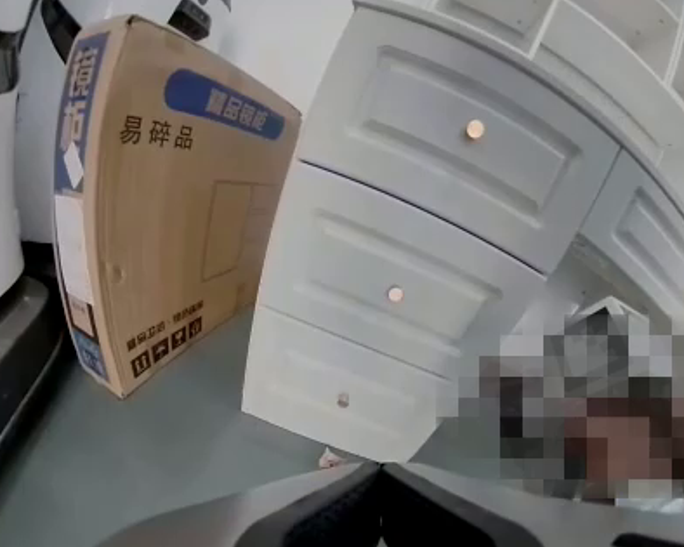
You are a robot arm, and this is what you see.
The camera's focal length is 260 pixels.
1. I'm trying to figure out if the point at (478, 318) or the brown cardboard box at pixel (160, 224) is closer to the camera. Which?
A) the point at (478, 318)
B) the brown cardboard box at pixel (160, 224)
A) the point at (478, 318)
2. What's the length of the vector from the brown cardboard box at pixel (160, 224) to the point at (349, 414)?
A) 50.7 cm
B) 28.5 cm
A) 50.7 cm
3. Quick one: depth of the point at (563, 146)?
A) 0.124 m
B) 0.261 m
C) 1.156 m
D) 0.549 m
B) 0.261 m
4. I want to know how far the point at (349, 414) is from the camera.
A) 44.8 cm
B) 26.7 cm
A) 44.8 cm
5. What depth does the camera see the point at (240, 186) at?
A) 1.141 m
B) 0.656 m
B) 0.656 m
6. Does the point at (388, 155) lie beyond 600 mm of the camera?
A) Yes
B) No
B) No
